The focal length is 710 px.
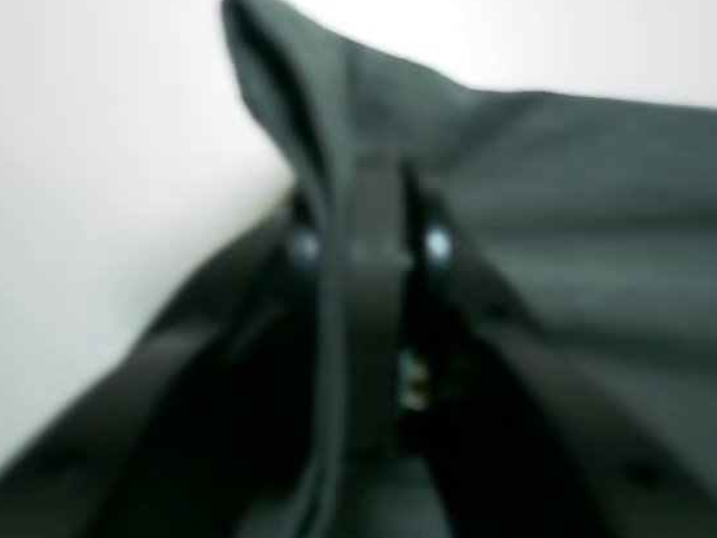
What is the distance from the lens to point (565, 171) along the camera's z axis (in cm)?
14.4

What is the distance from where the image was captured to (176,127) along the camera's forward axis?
0.474 feet

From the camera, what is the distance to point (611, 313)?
14.6 cm

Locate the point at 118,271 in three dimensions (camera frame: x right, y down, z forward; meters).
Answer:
(-0.048, 0.000, 0.141)

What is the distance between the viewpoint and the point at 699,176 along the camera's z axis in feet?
0.485

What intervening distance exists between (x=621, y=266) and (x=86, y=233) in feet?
0.359

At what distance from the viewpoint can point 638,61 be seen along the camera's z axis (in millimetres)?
153

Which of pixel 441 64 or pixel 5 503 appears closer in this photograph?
pixel 5 503

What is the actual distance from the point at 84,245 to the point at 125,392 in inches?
3.02

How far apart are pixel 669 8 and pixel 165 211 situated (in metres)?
0.118

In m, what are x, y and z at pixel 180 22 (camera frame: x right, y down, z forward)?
(-0.037, -0.052, 0.146)

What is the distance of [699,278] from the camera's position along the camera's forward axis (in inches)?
5.83

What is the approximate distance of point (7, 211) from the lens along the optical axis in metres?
0.140

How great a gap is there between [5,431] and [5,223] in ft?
0.134

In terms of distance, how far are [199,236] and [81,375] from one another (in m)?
0.036

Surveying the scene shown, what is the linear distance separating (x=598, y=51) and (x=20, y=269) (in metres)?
0.129

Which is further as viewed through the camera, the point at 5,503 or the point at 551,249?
the point at 551,249

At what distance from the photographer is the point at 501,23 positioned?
0.152 meters

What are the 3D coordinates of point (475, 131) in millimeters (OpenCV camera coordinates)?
(23, -28, 141)

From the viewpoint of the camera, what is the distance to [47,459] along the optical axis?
6.4 centimetres
